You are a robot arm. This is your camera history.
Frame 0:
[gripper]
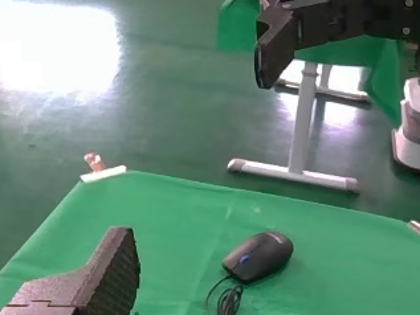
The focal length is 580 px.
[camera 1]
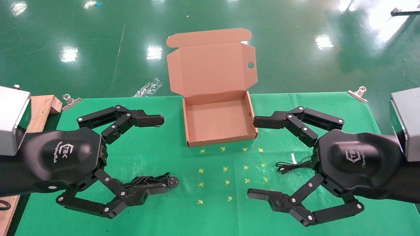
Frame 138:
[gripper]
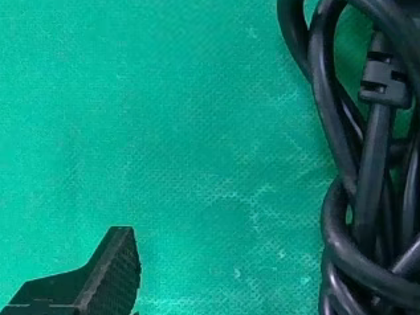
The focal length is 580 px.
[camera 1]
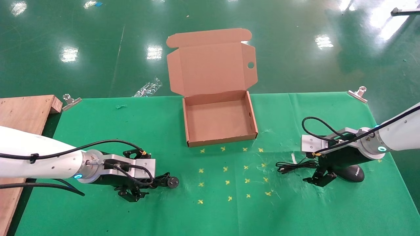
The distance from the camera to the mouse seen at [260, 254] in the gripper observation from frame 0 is 0.74 m.
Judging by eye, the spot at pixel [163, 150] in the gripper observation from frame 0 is 2.30 m from the camera.
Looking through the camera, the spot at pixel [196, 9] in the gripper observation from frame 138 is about 0.16 m away.
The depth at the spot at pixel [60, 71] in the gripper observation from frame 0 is 2.94 m.
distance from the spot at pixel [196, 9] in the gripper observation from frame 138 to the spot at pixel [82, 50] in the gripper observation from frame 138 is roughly 0.04 m
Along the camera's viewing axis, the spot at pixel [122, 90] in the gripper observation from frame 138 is 0.17 m out.
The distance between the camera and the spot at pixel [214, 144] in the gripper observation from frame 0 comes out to 2.35 m.
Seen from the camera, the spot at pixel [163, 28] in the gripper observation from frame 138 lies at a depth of 0.17 m.
